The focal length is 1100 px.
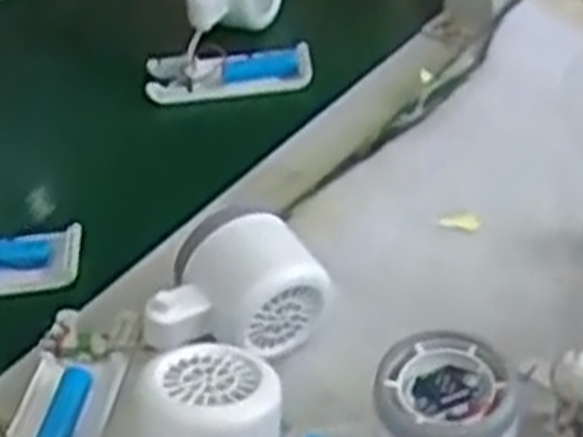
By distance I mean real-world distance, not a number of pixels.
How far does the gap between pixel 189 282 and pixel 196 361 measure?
0.240ft

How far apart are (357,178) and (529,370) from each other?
0.188 m

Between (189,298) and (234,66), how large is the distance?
0.264 m

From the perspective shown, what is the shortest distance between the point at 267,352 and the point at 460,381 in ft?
0.341

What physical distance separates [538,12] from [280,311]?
0.318 metres

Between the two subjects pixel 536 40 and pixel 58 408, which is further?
pixel 536 40

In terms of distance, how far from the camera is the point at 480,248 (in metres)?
0.566

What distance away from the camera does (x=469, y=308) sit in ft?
1.761

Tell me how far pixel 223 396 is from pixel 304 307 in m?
0.091

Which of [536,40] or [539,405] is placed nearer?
[539,405]

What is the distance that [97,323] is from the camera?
534mm

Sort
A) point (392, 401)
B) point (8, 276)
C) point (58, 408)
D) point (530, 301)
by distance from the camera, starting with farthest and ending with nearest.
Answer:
point (8, 276)
point (530, 301)
point (58, 408)
point (392, 401)

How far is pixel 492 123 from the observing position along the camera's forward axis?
66.3 centimetres

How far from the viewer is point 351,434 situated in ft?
1.482

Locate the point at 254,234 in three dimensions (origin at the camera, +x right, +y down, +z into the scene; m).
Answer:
(-0.017, 0.007, 0.511)

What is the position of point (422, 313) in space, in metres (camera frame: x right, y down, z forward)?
(0.065, 0.047, 0.539)

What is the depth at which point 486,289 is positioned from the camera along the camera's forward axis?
545mm

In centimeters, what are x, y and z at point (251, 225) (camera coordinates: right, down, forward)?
(-1.8, 0.3, 51.3)

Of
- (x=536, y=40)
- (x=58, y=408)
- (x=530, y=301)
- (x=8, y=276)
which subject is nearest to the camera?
(x=58, y=408)

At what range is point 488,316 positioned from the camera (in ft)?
1.760

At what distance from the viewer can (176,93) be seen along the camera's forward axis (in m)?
0.710

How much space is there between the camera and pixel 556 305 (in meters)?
0.534
